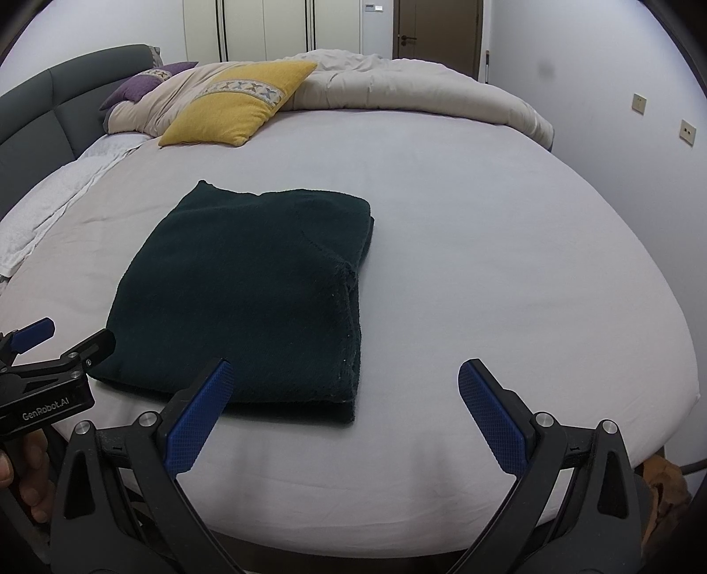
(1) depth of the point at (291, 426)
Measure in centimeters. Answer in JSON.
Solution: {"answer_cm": 16.3}
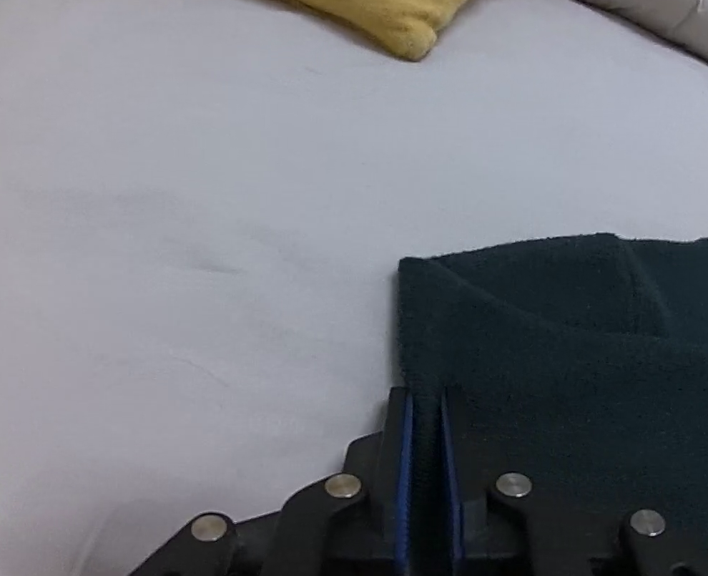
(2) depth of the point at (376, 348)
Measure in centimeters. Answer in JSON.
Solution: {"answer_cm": 12.9}
